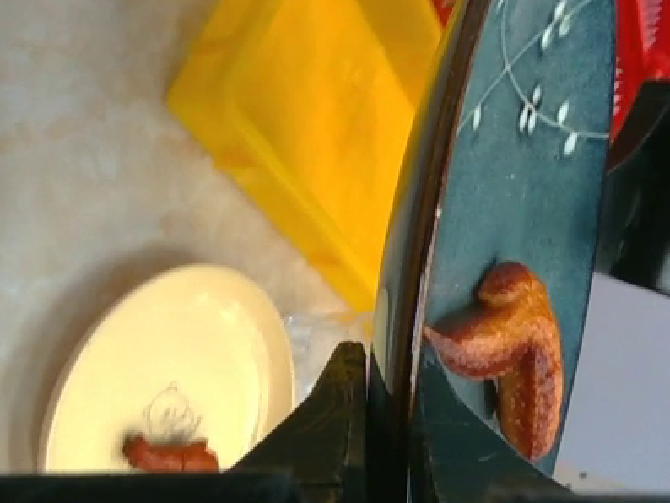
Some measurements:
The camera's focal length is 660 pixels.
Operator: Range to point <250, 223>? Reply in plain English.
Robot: The range from the camera to point <250, 223> is 48 cm.
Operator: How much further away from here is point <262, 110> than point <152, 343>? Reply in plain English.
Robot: The extra depth of point <262, 110> over point <152, 343> is 8 cm.
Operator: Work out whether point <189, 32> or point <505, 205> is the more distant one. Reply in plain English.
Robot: From the camera's viewpoint, the farther of point <189, 32> and point <505, 205> is point <189, 32>.
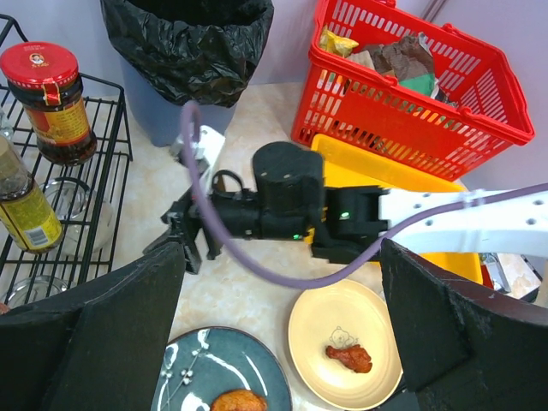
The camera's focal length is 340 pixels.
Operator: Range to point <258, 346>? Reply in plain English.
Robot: The range from the camera to point <258, 346> is 49 cm.
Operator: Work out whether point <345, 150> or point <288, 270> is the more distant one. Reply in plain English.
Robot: From the camera's viewpoint, the farther of point <345, 150> and point <288, 270> is point <345, 150>.
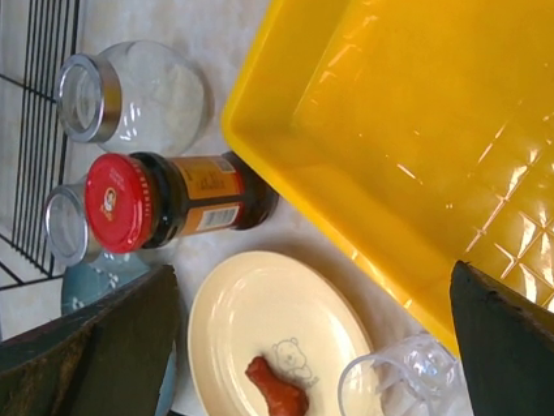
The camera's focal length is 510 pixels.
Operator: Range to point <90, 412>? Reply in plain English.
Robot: The range from the camera to point <90, 412> is 10 cm.
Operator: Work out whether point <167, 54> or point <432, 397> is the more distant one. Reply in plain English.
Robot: From the camera's viewpoint, the farther of point <167, 54> and point <432, 397> is point <167, 54>.
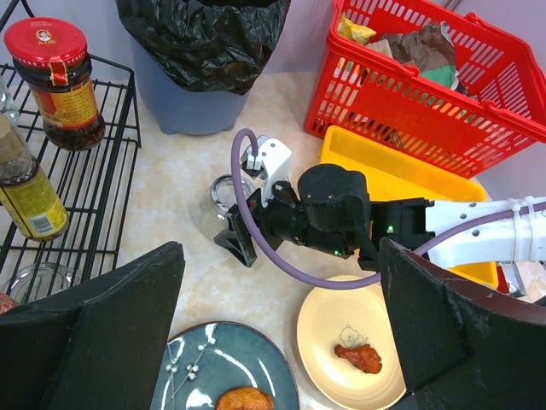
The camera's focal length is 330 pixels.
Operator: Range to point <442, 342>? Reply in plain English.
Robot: The range from the camera to point <442, 342> is 9 cm.
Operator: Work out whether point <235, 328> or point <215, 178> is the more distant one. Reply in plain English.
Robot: From the camera's viewpoint, the farther of point <235, 328> and point <215, 178> is point <215, 178>.
